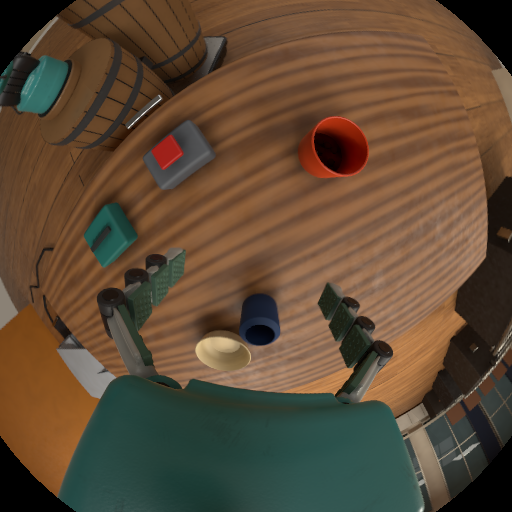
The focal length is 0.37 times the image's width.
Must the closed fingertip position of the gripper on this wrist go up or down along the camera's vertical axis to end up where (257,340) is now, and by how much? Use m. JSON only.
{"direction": "down", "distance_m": 0.158}

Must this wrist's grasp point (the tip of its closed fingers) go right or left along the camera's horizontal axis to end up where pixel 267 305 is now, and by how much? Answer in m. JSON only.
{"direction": "right", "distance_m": 0.023}

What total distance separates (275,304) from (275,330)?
72 millimetres

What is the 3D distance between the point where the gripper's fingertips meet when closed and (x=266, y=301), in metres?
0.240

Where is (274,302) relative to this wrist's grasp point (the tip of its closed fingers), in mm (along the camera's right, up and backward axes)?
(40, -81, -245)

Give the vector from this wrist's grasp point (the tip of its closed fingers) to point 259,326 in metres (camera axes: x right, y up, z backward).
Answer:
(0.008, -0.142, -0.259)

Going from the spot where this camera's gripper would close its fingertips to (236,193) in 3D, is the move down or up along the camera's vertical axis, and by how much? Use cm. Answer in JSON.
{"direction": "up", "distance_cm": 13.2}

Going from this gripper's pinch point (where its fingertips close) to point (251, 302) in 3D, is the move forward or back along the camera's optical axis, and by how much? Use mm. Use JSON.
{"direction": "forward", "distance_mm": 226}

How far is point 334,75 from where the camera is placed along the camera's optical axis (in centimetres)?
23.1

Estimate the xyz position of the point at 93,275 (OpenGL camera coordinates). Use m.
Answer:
(-0.470, -0.056, -0.401)

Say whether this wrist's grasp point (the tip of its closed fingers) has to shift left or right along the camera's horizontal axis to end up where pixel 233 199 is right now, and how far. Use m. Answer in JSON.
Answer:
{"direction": "left", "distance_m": 0.041}

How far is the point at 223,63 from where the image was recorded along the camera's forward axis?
0.698m

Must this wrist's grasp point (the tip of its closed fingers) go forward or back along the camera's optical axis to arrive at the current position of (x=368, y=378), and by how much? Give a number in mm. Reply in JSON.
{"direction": "back", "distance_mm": 84}

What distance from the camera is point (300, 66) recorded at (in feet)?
0.749

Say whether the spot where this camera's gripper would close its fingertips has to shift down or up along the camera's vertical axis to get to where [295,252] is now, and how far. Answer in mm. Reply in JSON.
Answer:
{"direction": "up", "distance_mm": 25}

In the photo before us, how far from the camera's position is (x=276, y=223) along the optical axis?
34.9 centimetres

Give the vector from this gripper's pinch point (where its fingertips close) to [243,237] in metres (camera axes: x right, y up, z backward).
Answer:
(-0.024, 0.054, -0.211)

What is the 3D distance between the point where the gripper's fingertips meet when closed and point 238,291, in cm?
26.5

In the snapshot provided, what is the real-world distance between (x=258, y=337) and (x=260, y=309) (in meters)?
0.077
